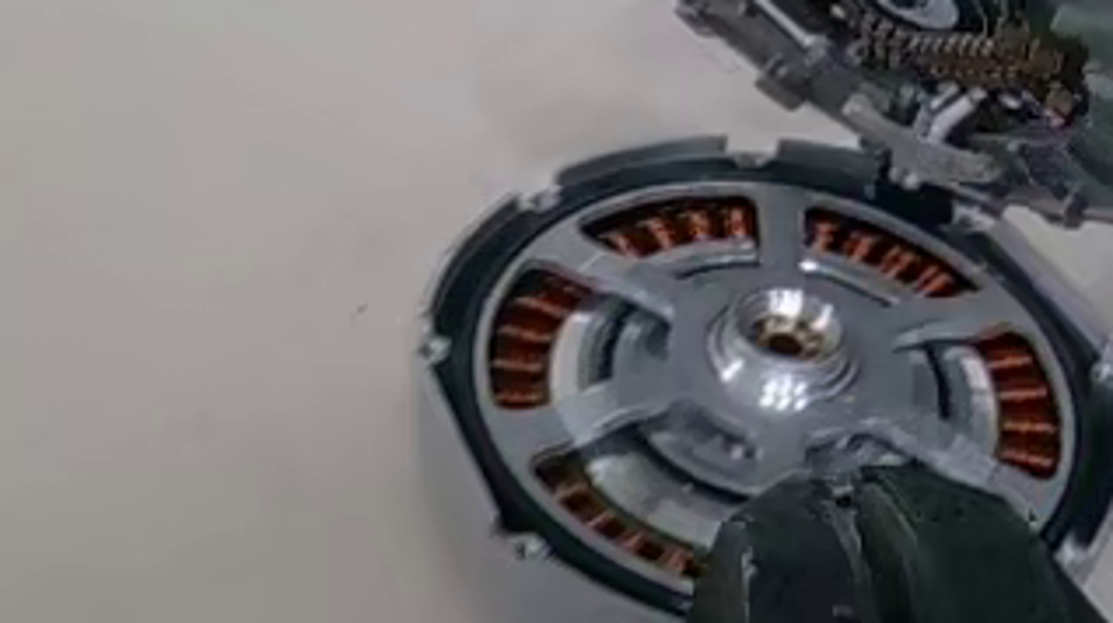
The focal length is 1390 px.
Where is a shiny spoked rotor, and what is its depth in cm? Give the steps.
Position in the image: (687, 327)
Endpoints: (448, 399), (1088, 328)
Span in the image = sqrt((1088 - 448)^2 + (399 - 328)^2) = 644 px
Physical span: about 7.4 cm
Depth = focal length * physical span / span in the image = 1390 * 7.4 / 644 = 16.0 cm
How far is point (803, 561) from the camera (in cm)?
8.1
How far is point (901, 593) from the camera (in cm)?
7.8
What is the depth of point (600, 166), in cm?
17.1
